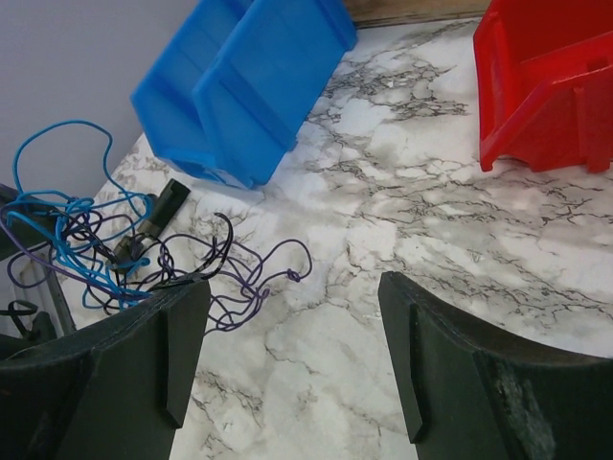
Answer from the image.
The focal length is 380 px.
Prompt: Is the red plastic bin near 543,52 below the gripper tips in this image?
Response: No.

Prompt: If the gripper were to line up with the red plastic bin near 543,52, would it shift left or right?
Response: I'm going with right.

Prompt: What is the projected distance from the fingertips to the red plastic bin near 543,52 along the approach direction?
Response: Roughly 0.180 metres ahead of the tips.

